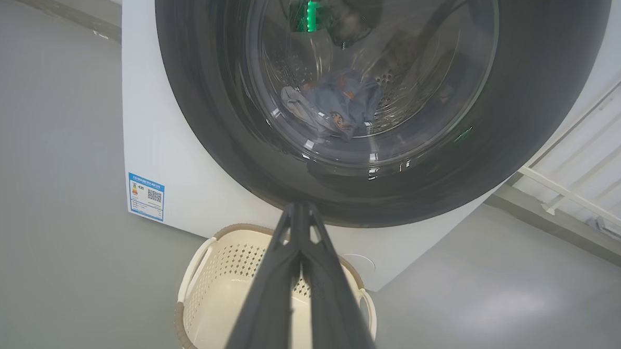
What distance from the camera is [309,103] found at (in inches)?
17.67

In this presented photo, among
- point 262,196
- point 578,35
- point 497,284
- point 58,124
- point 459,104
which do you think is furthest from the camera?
point 497,284

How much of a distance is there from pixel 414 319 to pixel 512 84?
0.575m

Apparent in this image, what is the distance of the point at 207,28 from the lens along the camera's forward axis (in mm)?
293

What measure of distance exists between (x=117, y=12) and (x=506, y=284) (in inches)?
73.41

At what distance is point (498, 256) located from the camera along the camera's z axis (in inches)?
40.20

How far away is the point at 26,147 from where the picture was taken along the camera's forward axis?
0.552 m

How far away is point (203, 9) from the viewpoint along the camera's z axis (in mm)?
282

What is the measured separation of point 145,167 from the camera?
440 mm

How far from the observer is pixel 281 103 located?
42.4 centimetres

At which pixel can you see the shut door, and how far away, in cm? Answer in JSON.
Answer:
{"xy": [198, 86], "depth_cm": 32.1}

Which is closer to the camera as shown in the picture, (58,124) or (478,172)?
(478,172)

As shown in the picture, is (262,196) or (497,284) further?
(497,284)

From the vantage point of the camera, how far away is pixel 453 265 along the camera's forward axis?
2.820ft

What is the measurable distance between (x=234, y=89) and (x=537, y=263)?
1.471 metres

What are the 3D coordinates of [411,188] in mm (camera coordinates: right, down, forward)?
(151, 21, 377)

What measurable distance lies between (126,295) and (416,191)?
50.8cm

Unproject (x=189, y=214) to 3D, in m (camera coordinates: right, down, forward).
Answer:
(-0.238, 0.079, 0.498)
